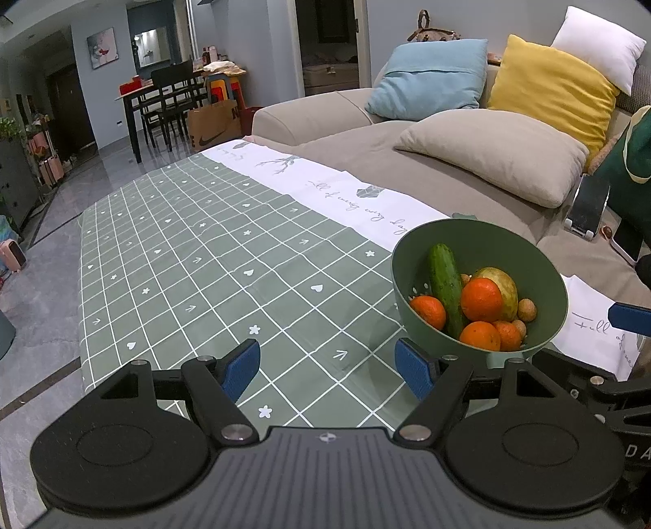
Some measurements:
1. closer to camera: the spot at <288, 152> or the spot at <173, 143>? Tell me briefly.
Closer: the spot at <288, 152>
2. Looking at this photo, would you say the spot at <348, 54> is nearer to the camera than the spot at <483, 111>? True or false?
False
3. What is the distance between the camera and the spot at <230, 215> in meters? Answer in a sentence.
The camera is 0.544 m from the spot at <230, 215>.
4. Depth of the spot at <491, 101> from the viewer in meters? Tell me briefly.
Close to 0.780 m.
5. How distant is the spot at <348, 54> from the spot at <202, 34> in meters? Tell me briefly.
2.194 m
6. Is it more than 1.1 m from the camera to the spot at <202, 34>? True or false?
True
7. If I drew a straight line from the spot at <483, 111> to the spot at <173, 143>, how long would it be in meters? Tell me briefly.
~2.966 m
